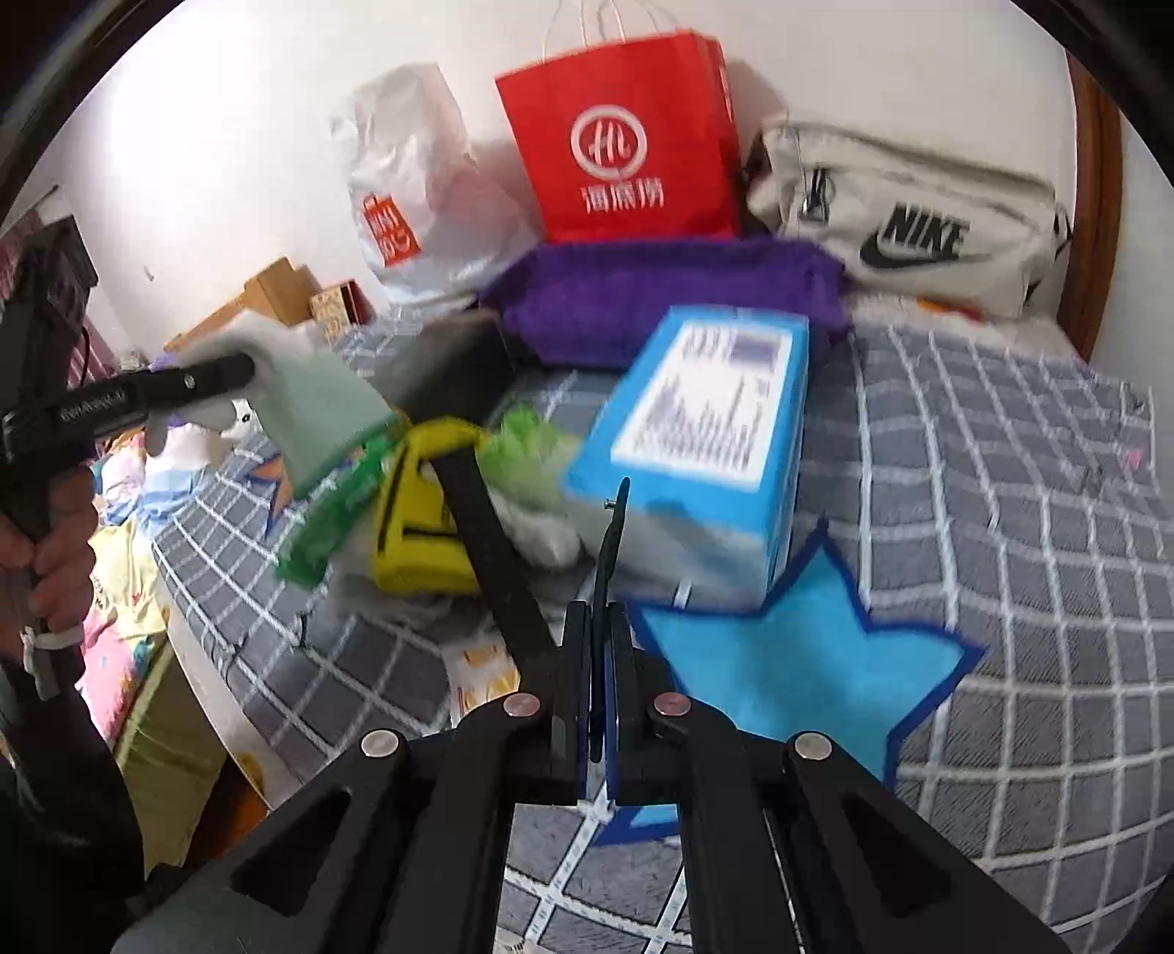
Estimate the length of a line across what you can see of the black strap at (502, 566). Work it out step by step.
True size ≈ 2.2 cm
Endpoints: (476, 577), (521, 559)
Size in pixels = √((521 − 476)² + (577 − 559)²) = 48 px
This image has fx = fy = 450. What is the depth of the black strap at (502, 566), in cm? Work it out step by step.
Depth = focal length × true size / size in pixels = 450 × 2.2 / 48 = 20.6 cm
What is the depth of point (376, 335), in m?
0.515
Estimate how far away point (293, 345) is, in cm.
18.7
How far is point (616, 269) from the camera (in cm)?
44.9
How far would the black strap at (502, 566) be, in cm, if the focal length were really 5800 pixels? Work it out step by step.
Depth = focal length × true size / size in pixels = 5800 × 2.2 / 48 = 265.8 cm
